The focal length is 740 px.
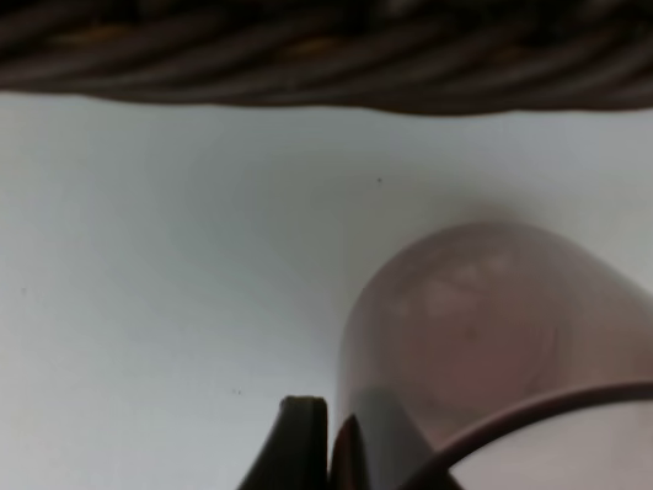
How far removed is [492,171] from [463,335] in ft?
0.129

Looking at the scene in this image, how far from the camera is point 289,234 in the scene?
174 mm

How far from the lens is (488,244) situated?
175 mm

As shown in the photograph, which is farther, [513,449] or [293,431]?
[513,449]

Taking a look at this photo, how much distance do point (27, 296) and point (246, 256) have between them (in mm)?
51

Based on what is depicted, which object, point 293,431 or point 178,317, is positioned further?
point 178,317

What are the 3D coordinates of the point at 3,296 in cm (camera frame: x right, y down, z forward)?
(-7.5, 1.2, 17.4)

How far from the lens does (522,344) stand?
17.9 cm

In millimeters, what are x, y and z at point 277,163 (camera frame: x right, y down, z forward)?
(-11, -19, 170)

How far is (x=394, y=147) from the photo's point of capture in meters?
0.171

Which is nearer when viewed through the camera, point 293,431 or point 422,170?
point 293,431

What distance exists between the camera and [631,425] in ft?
0.601

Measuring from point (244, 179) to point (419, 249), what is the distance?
44 mm

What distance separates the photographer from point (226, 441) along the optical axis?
0.183 m

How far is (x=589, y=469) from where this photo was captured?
0.610ft

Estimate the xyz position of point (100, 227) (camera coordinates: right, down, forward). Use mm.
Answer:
(-52, -4, 172)

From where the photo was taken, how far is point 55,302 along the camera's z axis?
0.175 meters

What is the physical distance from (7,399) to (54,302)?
27mm

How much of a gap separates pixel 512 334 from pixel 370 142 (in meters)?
0.057

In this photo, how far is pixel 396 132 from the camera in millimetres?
170

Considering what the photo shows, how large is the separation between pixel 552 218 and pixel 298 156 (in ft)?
0.202
